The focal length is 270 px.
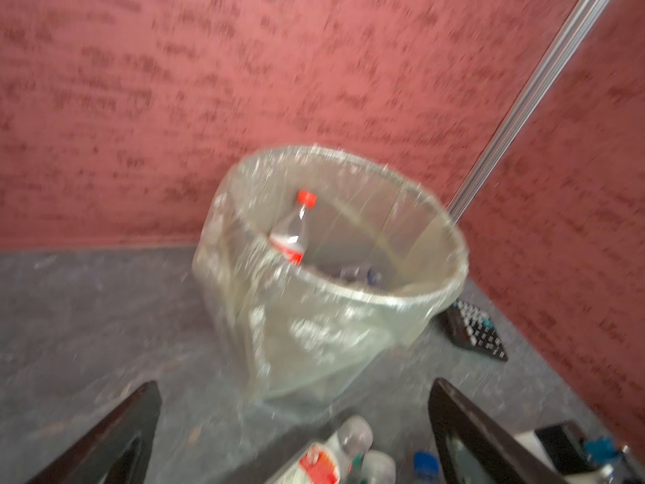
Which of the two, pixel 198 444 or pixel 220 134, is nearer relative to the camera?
pixel 198 444

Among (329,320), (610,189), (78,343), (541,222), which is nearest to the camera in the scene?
(329,320)

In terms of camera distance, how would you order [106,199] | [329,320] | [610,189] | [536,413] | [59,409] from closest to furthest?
[329,320], [59,409], [106,199], [536,413], [610,189]

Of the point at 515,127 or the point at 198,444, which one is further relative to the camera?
the point at 515,127

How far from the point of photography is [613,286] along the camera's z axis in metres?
0.601

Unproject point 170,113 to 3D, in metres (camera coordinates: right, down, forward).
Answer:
(-0.252, -0.198, 0.422)

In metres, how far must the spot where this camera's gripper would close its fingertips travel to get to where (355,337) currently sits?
0.132

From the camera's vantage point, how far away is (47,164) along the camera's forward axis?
0.398m

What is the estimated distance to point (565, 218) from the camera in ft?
2.172

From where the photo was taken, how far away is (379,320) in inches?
8.76

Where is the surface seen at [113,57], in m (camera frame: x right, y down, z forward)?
(-0.295, -0.244, 0.352)

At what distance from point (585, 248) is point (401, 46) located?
54.5 cm

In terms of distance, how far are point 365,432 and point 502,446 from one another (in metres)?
0.363

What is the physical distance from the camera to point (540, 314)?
0.709m

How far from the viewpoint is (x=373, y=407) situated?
1.465 ft

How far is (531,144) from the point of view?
2.335ft

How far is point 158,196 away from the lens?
0.503 meters

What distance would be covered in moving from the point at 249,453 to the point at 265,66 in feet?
1.749

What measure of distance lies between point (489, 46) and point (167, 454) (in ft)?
2.771

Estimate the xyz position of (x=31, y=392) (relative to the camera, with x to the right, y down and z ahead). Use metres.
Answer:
(-0.375, 0.182, 0.312)

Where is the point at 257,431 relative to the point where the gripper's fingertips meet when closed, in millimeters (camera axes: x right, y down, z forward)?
(-80, 194, 276)

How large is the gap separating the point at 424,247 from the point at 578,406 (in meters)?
0.508

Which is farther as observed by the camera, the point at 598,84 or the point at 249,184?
the point at 598,84

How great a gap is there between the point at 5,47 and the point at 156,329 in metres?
0.408

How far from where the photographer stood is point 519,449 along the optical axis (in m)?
0.070

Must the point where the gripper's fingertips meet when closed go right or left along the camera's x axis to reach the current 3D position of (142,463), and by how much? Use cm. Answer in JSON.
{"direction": "left", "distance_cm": 4.5}

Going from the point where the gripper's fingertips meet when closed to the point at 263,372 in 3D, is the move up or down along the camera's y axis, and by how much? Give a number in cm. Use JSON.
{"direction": "down", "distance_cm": 4.6}
